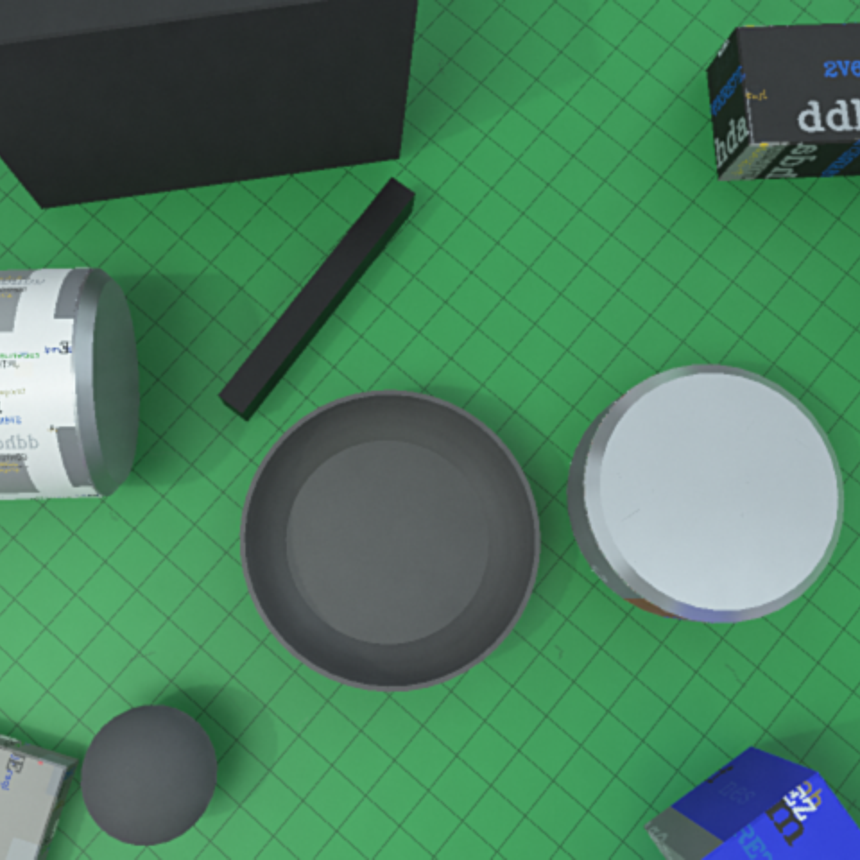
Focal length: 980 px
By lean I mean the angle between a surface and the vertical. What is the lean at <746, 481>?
90°.

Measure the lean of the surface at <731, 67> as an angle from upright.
1°.

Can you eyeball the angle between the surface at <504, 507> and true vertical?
41°.

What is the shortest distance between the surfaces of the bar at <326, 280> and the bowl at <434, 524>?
1.8 centimetres.

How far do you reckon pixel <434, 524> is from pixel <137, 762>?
12.5 centimetres.

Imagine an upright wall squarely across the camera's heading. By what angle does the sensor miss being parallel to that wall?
80°.

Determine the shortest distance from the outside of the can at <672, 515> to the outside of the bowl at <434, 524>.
1.5 centimetres.

